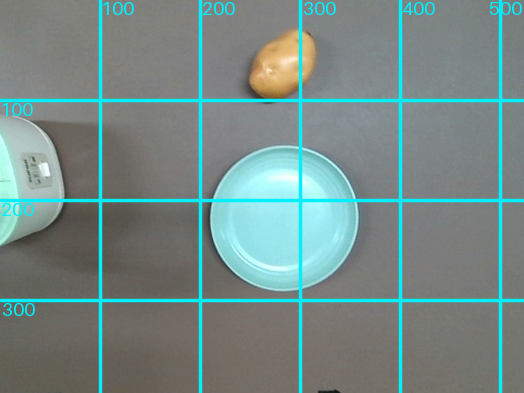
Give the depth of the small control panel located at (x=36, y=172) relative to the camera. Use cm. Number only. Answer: 51
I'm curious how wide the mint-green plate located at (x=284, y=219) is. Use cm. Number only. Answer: 20
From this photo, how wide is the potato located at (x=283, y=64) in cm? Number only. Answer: 6
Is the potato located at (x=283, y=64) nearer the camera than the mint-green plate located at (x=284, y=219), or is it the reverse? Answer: potato
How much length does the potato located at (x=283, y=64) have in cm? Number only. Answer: 9
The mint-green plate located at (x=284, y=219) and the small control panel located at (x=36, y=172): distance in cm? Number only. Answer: 32
